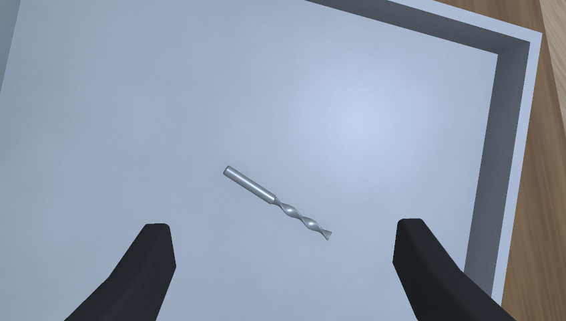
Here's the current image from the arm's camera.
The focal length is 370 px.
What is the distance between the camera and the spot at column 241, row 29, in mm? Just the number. 188
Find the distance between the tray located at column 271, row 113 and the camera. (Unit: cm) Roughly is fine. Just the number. 19
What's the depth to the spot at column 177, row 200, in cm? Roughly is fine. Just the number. 18
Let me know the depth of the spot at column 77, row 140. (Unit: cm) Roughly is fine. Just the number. 17
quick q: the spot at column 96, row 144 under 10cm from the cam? no
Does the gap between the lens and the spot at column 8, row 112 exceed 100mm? yes
